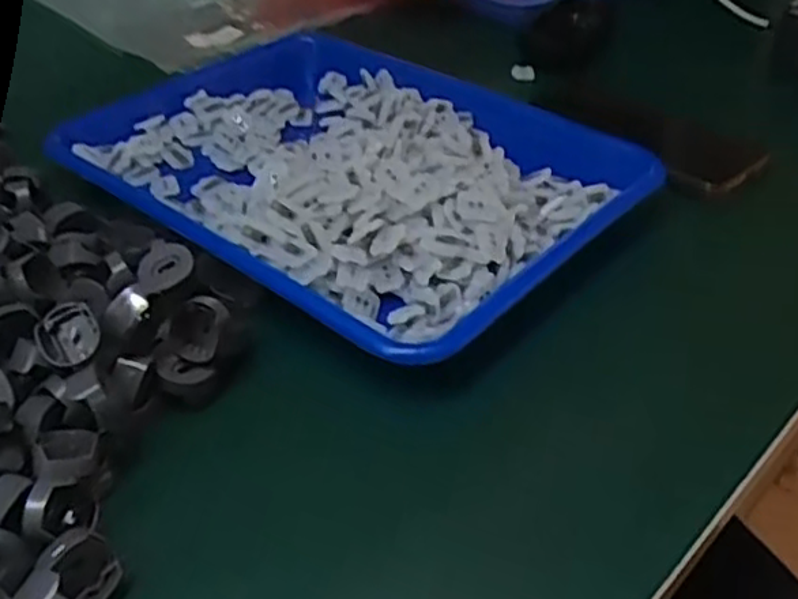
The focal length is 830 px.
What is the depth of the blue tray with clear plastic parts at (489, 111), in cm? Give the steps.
Edge pixels: (46, 140), (663, 180)
Actual size ≈ 39.4 cm
Size in pixels = sqrt((663 - 46)^2 + (180 - 140)^2) = 618 px
Depth = focal length * actual size / size in pixels = 830 * 39.4 / 618 = 52.9 cm
